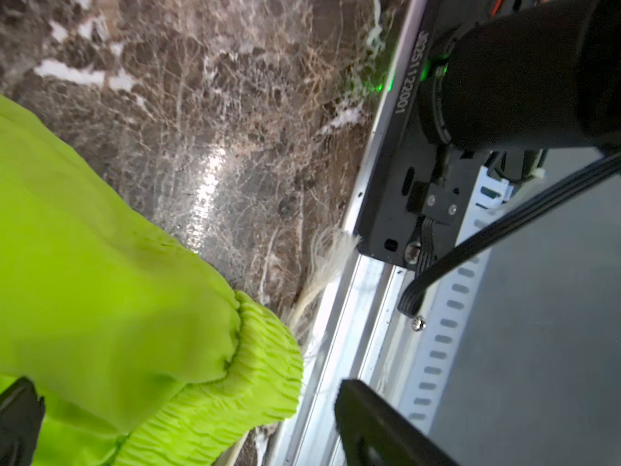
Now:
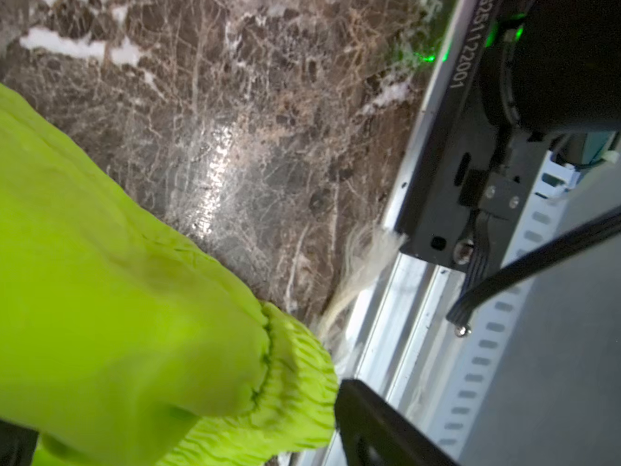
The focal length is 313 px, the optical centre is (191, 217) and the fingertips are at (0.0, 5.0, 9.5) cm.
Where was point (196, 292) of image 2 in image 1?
[178, 276]
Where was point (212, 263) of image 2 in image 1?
[192, 256]
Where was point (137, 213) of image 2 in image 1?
[128, 213]
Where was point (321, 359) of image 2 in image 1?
[287, 341]
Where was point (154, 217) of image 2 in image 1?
[144, 217]
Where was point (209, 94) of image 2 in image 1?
[190, 115]
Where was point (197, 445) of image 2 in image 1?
[179, 420]
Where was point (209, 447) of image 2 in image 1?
[190, 422]
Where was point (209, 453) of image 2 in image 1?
[190, 428]
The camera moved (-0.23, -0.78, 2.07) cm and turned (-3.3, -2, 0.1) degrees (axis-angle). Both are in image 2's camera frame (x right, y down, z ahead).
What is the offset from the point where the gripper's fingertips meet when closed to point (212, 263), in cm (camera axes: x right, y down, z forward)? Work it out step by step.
Match in image 1: (192, 256)
Lens distortion: small
With the camera's turn undone = (192, 256) rotated by (3.3, 2, -0.1) degrees = (203, 238)
Shift in y = 238 - 263 = -25 px
Pixels from centre = 238 - 217 = 21 px
Depth = (focal length · move down - pixels from centre · move ahead) / shift = (313 · (-0.78) - 21 · 2.07) / (-25) = (-244.14 - 43.47) / (-25) = -287.61 / (-25) = 11.5 cm
Right of the camera = (x - centre x) · depth / focal length = (212 - 191) · 11.5 / 313 = 0.8 cm
Down from the camera = (y - centre y) · depth / focal length = (263 - 217) · 11.5 / 313 = 1.7 cm
From the fingertips = (right, down, depth) - fingertips = (0.8, 1.7, 11.5) - (0.0, 5.0, 9.5) = (0.8, -3.3, 2.0) cm
Between the fingers? no
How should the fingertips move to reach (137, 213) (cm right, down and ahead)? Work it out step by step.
Match in image 1: (128, 213)
Lens distortion: small
With the camera's turn undone = (128, 213) rotated by (3.3, 2, -0.1) degrees = (139, 195)
Shift in y = 195 - 213 = -18 px
Pixels from centre = 195 - 217 = -22 px
Depth = (focal length · move down - pixels from centre · move ahead) / shift = (313 · (-0.78) - (-22) · 2.07) / (-18) = (-244.14 - (-45.54)) / (-18) = -198.6 / (-18) = 11.0 cm
Right of the camera = (x - centre x) · depth / focal length = (137 - 191) · 11.0 / 313 = -1.9 cm
Down from the camera = (y - centre y) · depth / focal length = (213 - 217) · 11.0 / 313 = -0.1 cm
From the fingertips = (right, down, depth) - fingertips = (-1.9, -0.1, 11.0) - (0.0, 5.0, 9.5) = (-1.9, -5.1, 1.5) cm
Between the fingers? no
